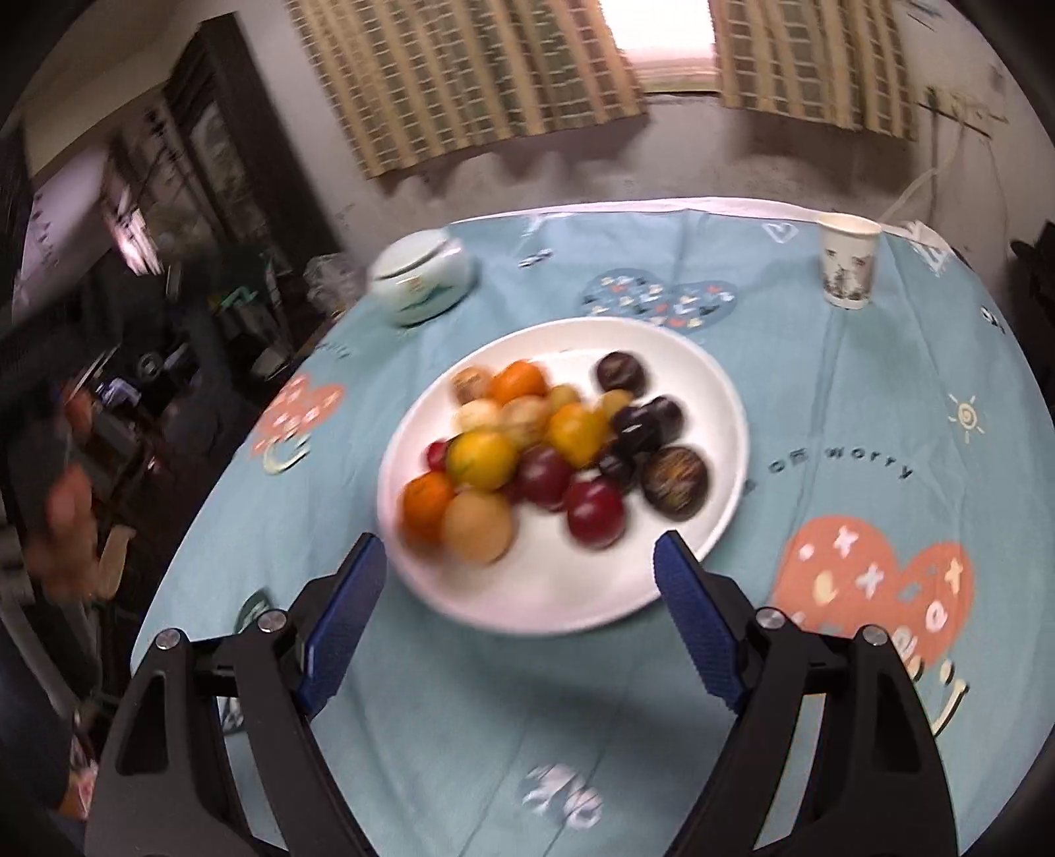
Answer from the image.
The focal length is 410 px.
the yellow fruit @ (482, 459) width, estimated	41 mm
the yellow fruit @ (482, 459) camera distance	232 mm
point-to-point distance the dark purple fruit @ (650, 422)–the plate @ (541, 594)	123 mm
